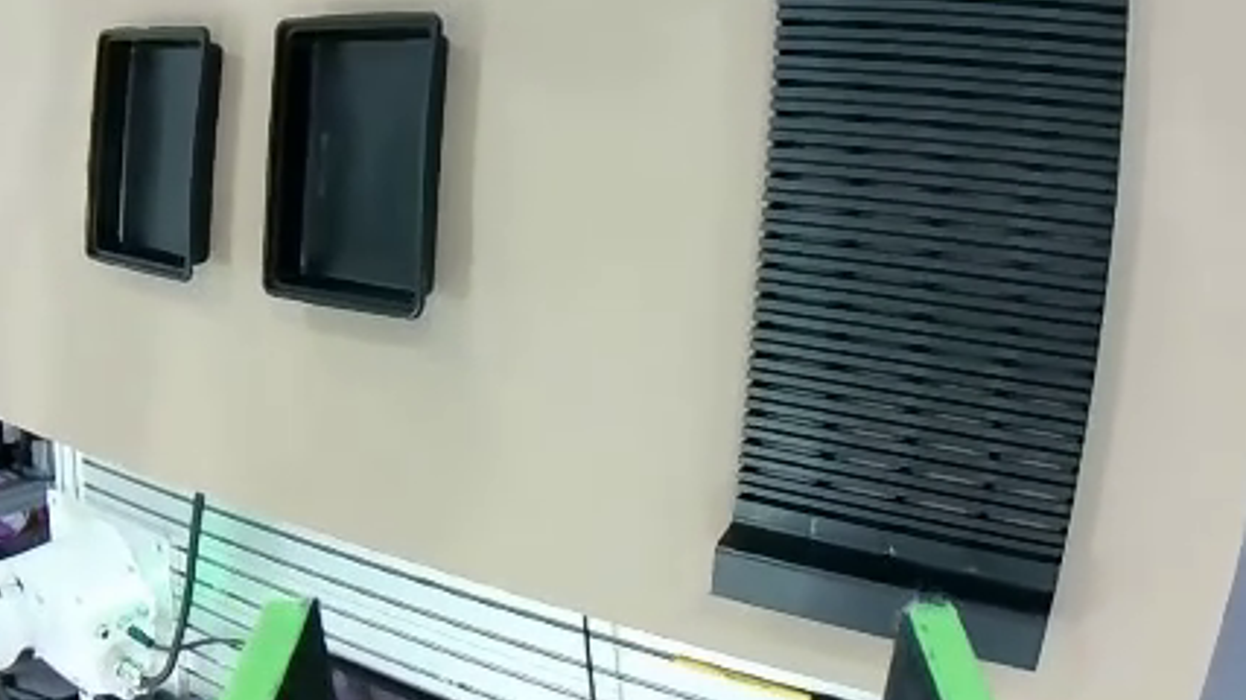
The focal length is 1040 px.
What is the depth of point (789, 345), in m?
0.538
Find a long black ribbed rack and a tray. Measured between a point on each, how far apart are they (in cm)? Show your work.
Long black ribbed rack: at (946, 123), depth ≈ 48.3 cm
Tray: at (354, 121), depth ≈ 68.0 cm
Offset across the image ≈ 33.6 cm
Depth offset = 68.0 - 48.3 = 19.7 cm
Straight-line distance = sqrt(offset across the image^2 + depth offset^2) = sqrt(33.6^2 + 19.7^2) = 38.9 cm
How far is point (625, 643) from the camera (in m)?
0.791
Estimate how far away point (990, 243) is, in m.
0.480
